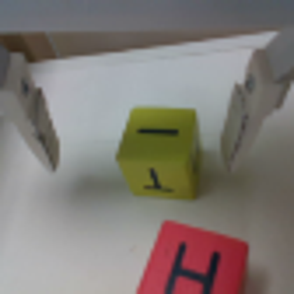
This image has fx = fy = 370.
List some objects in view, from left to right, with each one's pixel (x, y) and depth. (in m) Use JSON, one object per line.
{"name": "yellow letter block", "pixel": [159, 152], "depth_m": 0.168}
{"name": "red letter block", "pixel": [183, 260], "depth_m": 0.140}

